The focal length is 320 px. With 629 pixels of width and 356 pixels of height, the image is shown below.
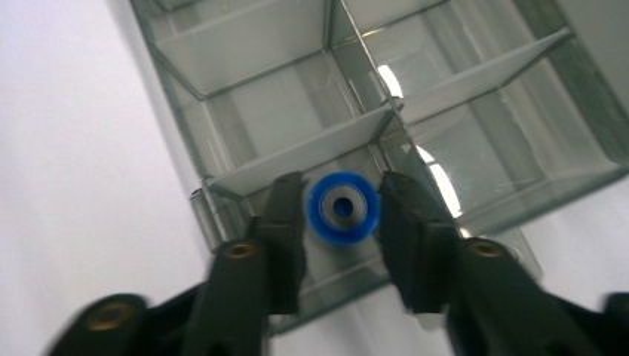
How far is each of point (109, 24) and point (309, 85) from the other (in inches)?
3.98

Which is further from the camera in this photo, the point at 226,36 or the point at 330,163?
the point at 330,163

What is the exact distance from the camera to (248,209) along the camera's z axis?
0.423 feet

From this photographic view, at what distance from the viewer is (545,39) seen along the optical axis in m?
0.104

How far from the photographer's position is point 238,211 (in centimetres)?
12.7

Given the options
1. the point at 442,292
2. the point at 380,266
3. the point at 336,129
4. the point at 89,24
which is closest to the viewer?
the point at 442,292

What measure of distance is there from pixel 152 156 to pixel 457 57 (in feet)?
0.475

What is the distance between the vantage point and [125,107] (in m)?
0.146

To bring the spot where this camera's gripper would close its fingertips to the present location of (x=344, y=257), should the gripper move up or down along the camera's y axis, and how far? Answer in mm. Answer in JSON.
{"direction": "down", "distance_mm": 24}

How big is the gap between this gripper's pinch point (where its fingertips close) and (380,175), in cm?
3.2

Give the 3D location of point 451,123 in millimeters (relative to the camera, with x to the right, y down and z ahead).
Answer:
(61, -24, 141)

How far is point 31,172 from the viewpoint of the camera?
0.464ft

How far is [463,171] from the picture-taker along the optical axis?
0.138m

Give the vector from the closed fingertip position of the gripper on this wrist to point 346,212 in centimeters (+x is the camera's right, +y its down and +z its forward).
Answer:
(0.4, 0.5, 1.6)

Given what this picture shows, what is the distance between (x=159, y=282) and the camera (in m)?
0.134

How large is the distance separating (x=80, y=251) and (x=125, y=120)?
59mm

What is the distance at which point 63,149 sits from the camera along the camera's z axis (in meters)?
0.143

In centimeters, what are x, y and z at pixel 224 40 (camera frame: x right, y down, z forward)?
(-3.1, -4.9, 11.4)

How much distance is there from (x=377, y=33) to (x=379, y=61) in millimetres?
14

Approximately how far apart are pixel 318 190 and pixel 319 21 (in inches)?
2.60

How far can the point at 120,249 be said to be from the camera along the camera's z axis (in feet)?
0.446

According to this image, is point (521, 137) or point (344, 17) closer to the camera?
point (344, 17)

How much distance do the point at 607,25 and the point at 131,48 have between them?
220 mm

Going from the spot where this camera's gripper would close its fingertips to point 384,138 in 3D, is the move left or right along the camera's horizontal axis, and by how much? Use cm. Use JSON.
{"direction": "right", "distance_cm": 2.0}

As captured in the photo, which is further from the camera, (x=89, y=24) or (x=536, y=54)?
(x=89, y=24)

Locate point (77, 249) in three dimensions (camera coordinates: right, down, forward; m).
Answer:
(-0.100, 0.030, 0.136)

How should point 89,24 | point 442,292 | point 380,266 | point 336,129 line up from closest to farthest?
point 442,292 → point 336,129 → point 380,266 → point 89,24
